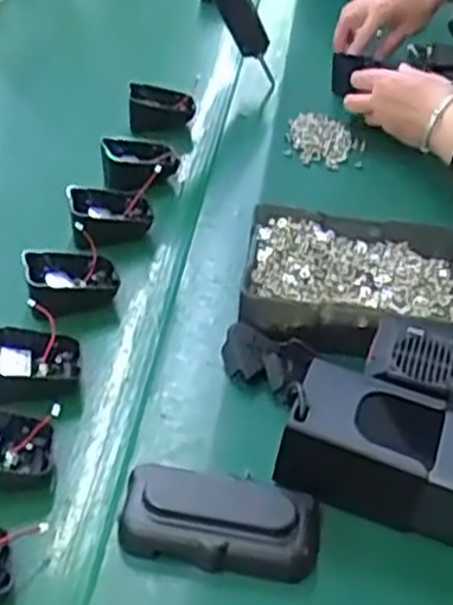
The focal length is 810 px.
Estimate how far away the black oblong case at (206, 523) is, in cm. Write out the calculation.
Endpoints: (122, 504), (318, 544)
Physical size ≈ 11.0 cm
Size in pixels = √((318 - 122)² + (544 - 504)²) = 200 px
Depth = focal length · physical size / size in pixels = 810 · 11.0 / 200 = 44.5 cm
